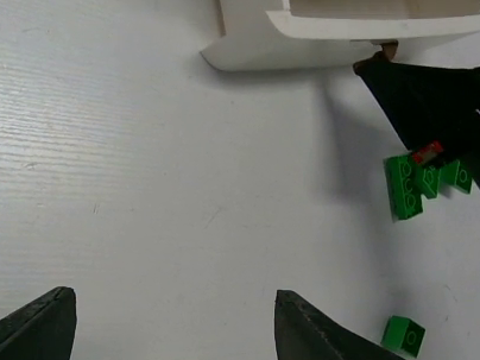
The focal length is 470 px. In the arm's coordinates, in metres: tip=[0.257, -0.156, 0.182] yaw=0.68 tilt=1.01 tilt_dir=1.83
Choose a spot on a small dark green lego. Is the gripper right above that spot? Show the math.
Small dark green lego: at (403, 336)
Spot straight below the gripper: (35, 273)
Offset right in the image: about 0.346 m
Offset up in the image: about -0.070 m
Image right, in the arm's axes = (cos(yaw), sin(yaw)) = (cos(0.68), sin(0.68)) = (0.778, 0.629)
Image up, in the arm's axes = (-sin(yaw), cos(yaw)) = (-0.629, 0.778)
Move = offset right * image right + offset up * image up = 0.346 * (0.778, 0.629) + (-0.070) * (-0.629, 0.778) = (0.313, 0.163) m
New position = tip + move = (0.257, -0.156) + (0.313, 0.163) = (0.570, 0.007) m
Length of the move = sqrt(0.313^2 + 0.163^2) = 0.353 m
Lined up (within 0.02 m)? 0.353 >= 0.02, so no
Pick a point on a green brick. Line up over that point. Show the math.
Green brick: at (455, 176)
Spot straight below the gripper: (35, 273)
Offset right in the image: about 0.418 m
Offset up in the image: about 0.091 m
Image right, in the arm's axes = (cos(yaw), sin(yaw)) = (cos(0.68), sin(0.68)) = (0.778, 0.629)
Image up, in the arm's axes = (-sin(yaw), cos(yaw)) = (-0.629, 0.778)
Move = offset right * image right + offset up * image up = 0.418 * (0.778, 0.629) + 0.091 * (-0.629, 0.778) = (0.268, 0.334) m
New position = tip + move = (0.257, -0.156) + (0.268, 0.334) = (0.525, 0.178) m
Length of the move = sqrt(0.268^2 + 0.334^2) = 0.428 m
Lined up before the move (within 0.02 m)? 0.428 >= 0.02, so no
